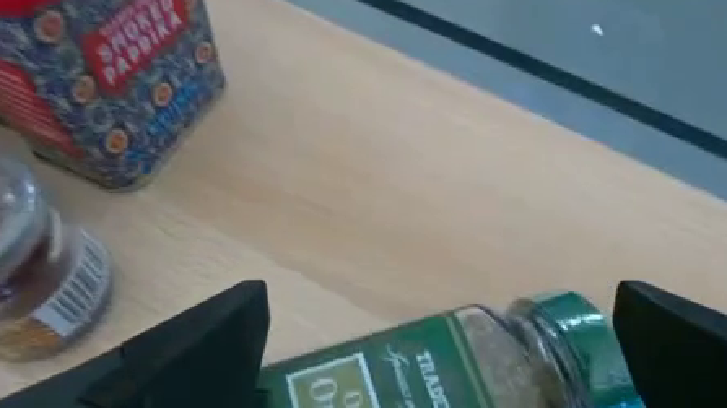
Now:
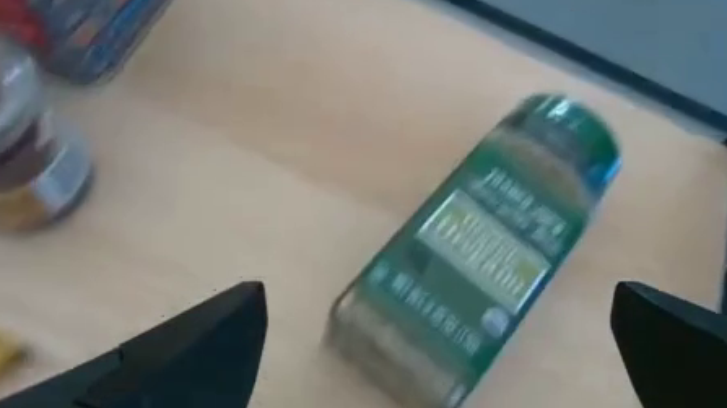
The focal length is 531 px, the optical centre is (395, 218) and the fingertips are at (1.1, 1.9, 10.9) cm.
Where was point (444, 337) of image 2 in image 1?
out of view
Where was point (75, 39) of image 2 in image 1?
[107, 146]
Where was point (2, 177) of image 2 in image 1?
out of view
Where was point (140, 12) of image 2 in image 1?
[182, 113]
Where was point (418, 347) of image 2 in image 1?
out of view
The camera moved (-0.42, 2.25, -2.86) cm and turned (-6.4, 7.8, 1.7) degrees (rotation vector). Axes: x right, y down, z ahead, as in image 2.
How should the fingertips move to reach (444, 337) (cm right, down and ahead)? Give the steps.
In image 1: out of view, so can't triangulate
Depth by eye ≈ 13.7 cm
Right of the camera = (x - centre x) * depth / focal length = (444 - 395) * 13.7 / 531 = 1.3 cm
Down from the camera = (y - centre y) * depth / focal length = (337 - 218) * 13.7 / 531 = 3.1 cm
From the fingertips = (right, down, depth) - fingertips = (1.3, 3.1, 13.7) - (1.1, 1.9, 10.9) = (0.2, 1.2, 2.8) cm
Would closing now pinch that exact spot? no
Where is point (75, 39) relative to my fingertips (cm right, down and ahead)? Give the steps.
In image 1: (107, 146)
Lens distortion: small
Corrected for the turn = (107, 146) rotated by (6.4, -7.8, -1.7) degrees = (-6, 86)
Disparity in x = -6 - 75 = -81 px
Pixels from centre = -6 - 395 = -401 px
Depth = (focal length * move right - pixels from centre * move ahead) / disparity = (531 * (-0.42) - (-401) * (-2.86)) / (-81) = (-223.02 - 1146.86) / (-81) = -1369.88 / (-81) = 16.9 cm
Right of the camera = (x - centre x) * depth / focal length = (75 - 395) * 16.9 / 531 = -10.2 cm
Down from the camera = (y - centre y) * depth / focal length = (39 - 218) * 16.9 / 531 = -5.7 cm
From the fingertips = (right, down, depth) - fingertips = (-10.2, -5.7, 16.9) - (1.1, 1.9, 10.9) = (-11.3, -7.6, 6.0) cm
Would closing now pinch that exact spot? no
